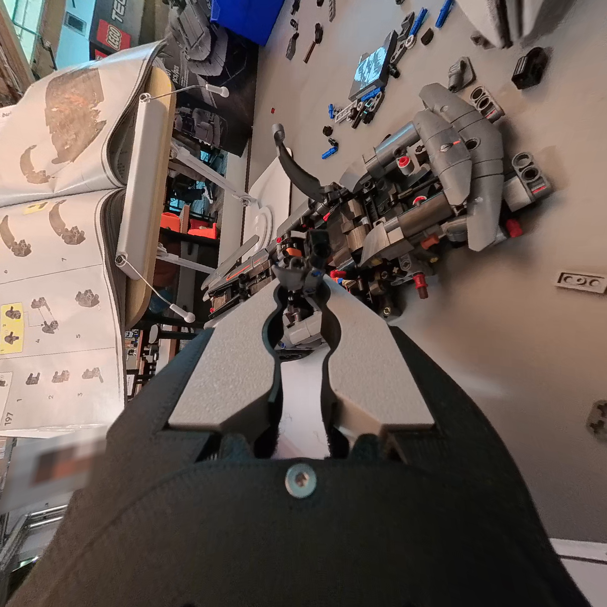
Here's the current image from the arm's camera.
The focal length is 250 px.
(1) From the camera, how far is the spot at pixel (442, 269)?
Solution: 0.164 meters from the camera.
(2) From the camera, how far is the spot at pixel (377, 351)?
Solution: 0.084 meters from the camera.
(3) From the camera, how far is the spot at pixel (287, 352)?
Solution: 0.253 meters from the camera.
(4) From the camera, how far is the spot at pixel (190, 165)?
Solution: 0.359 meters from the camera.
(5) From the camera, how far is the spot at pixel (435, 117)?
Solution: 0.138 meters from the camera.
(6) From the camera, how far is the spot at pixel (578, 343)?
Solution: 0.111 meters from the camera.
